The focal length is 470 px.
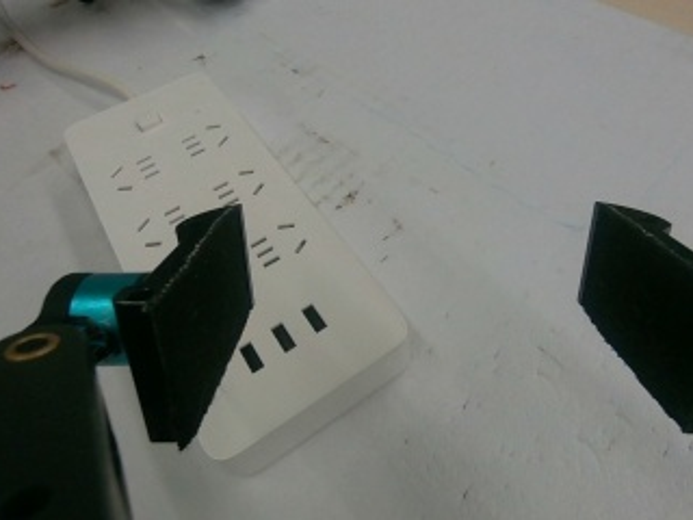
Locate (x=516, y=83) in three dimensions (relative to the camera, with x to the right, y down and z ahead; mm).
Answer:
(110, -114, 295)

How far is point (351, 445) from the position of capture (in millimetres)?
186

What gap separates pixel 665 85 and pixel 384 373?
10.22 inches

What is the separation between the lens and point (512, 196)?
247mm

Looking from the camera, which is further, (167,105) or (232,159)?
(167,105)

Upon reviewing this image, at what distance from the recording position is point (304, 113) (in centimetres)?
29.9

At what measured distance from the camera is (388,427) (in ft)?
0.62

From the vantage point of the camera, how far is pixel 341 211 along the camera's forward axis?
0.25 meters

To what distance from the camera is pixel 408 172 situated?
10.37 inches

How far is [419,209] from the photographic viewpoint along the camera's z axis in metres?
0.25

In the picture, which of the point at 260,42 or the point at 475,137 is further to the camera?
the point at 260,42

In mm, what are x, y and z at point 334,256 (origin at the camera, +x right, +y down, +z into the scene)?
(-5, -1, 200)

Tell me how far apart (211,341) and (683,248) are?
0.300 ft

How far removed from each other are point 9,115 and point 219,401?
10.88 inches

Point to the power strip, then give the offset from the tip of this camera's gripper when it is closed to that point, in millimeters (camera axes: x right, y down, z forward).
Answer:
(295,300), offset (-37, 8, 79)

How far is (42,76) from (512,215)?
0.34m

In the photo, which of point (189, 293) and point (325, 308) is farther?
point (325, 308)

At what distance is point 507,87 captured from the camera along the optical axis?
0.29m
